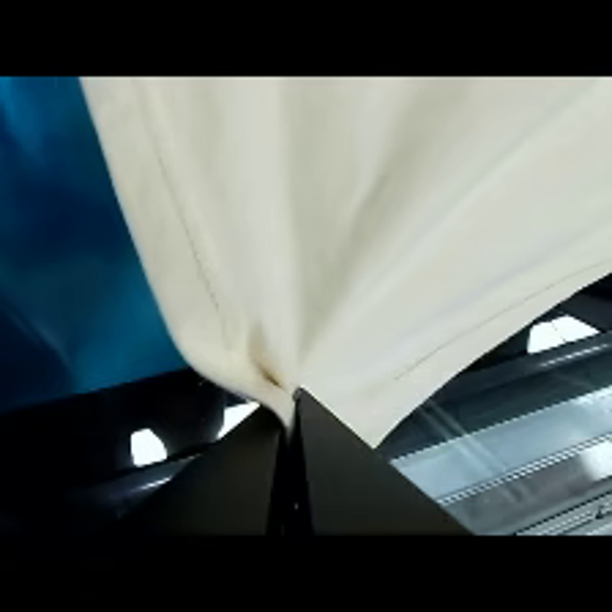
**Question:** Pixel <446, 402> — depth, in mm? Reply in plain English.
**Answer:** The camera is separated from pixel <446, 402> by 303 mm.

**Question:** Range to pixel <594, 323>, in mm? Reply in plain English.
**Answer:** Looking through the camera, pixel <594, 323> is about 321 mm away.

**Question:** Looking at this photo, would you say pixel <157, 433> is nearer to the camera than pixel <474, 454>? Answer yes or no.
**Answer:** yes

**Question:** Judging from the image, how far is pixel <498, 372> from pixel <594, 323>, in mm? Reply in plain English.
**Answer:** Pixel <594, 323> lies at a distance from pixel <498, 372> of about 57 mm.

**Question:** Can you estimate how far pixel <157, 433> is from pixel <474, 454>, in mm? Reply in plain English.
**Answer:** Pixel <474, 454> and pixel <157, 433> sit about 169 mm from each other.

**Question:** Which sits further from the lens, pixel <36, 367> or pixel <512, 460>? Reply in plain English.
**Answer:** Of the pair pixel <512, 460> and pixel <36, 367>, the one farther out is pixel <512, 460>.

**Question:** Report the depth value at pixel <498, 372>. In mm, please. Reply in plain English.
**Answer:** Seen from the camera, pixel <498, 372> lies at a depth of 309 mm.

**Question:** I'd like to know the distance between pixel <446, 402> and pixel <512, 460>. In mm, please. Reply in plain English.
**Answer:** The distance of pixel <446, 402> from pixel <512, 460> is about 71 mm.

